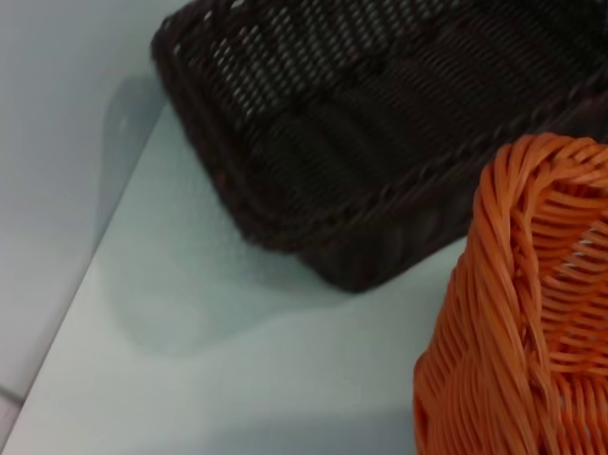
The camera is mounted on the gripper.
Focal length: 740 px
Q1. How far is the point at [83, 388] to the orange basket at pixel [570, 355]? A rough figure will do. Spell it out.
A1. two hundred seventy-one millimetres

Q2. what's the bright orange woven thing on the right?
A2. A wicker-style basket

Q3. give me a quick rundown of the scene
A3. Two woven baskets sit on a pale, smooth surface, a dark one toward the top and a bright orange one at the right edge. Both are cut off by the frame. Soft shadows fall across the surface and a light panel runs along the left side.

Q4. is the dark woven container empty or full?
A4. Looks empty

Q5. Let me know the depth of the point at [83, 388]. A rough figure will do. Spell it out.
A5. four hundred thirty-seven millimetres

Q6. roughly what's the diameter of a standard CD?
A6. About 12 cm

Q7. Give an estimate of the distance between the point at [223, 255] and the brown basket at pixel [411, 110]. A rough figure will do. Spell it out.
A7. one hundred fifty millimetres

